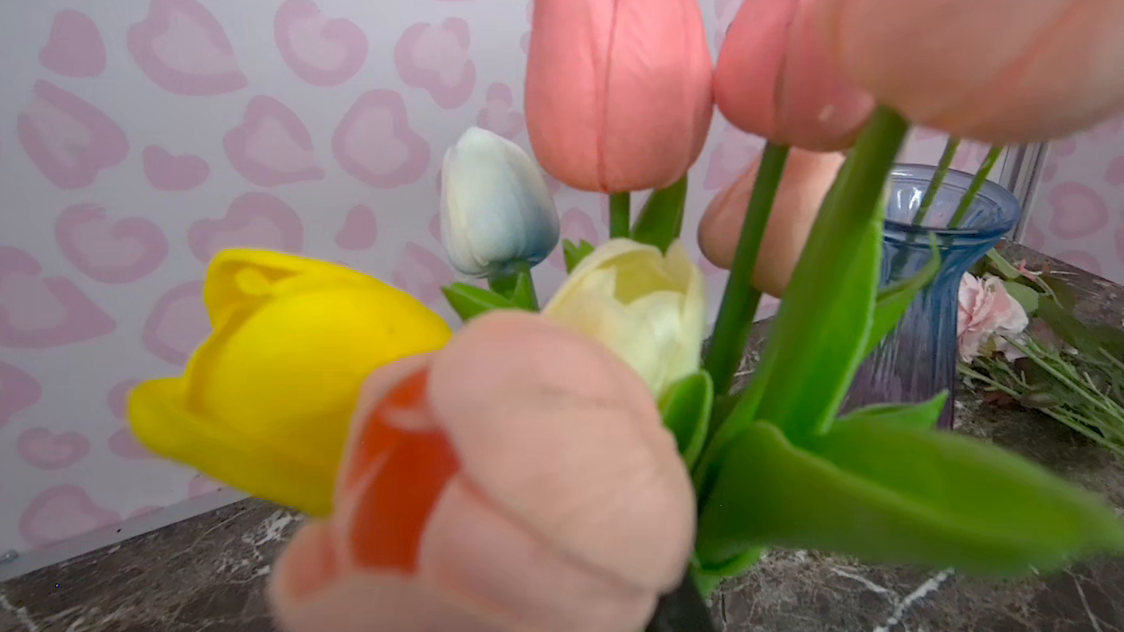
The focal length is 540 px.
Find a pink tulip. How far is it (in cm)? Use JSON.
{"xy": [616, 103], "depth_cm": 8.7}
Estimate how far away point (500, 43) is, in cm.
43.3
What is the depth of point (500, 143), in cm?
16.3
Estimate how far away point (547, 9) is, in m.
0.09
